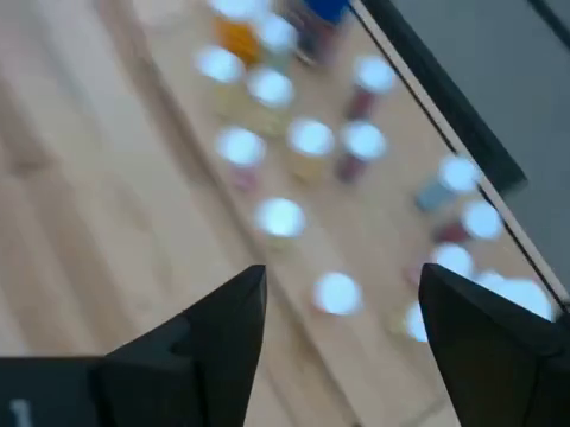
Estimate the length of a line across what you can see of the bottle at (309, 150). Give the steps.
Real size ≈ 3.1 cm
Opposite edges: (289, 150), (331, 150)
Size in the image = 331 - 289 = 42 px
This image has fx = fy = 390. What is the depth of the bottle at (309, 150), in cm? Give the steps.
Distance = focal length * real size / size in the image = 390 * 3.1 / 42 = 28.8 cm
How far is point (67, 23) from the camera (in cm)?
37.5
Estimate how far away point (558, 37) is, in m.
1.504
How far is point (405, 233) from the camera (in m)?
0.319
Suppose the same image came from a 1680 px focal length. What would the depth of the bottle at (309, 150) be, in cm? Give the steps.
Distance = focal length * real size / size in the image = 1680 * 3.1 / 42 = 124.0 cm
